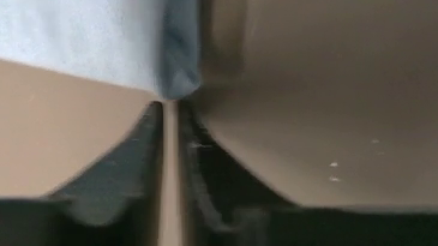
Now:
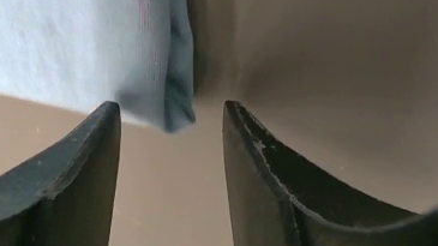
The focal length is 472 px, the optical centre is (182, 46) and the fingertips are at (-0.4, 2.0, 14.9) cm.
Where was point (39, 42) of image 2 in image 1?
out of view
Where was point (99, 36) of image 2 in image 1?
out of view
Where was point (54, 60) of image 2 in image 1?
[36, 13]
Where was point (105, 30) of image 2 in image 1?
out of view
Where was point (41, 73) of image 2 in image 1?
[23, 29]
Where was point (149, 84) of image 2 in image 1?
[142, 37]
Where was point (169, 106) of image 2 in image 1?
[169, 66]
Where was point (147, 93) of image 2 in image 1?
[140, 48]
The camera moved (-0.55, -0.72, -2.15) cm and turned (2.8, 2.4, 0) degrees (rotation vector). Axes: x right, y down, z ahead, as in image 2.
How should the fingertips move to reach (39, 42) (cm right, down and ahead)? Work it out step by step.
Match in image 1: out of view, so can't triangulate
Estimated depth ~ 16.3 cm
Right of the camera = (x - centre x) * depth / focal length = (39 - 182) * 16.3 / 472 = -4.9 cm
Down from the camera = (y - centre y) * depth / focal length = (42 - 46) * 16.3 / 472 = -0.1 cm
From the fingertips = (right, down, depth) - fingertips = (-4.9, -0.1, 16.3) - (-0.4, 2.0, 14.9) = (-4.5, -2.1, 1.4) cm
Between the fingers? no
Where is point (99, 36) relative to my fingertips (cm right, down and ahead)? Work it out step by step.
Match in image 1: out of view, so can't triangulate
Estimated depth ~ 14.8 cm
Right of the camera = (x - centre x) * depth / focal length = (99 - 182) * 14.8 / 472 = -2.6 cm
Down from the camera = (y - centre y) * depth / focal length = (36 - 46) * 14.8 / 472 = -0.3 cm
From the fingertips = (right, down, depth) - fingertips = (-2.6, -0.3, 14.8) - (-0.4, 2.0, 14.9) = (-2.2, -2.3, -0.1) cm
Between the fingers? no
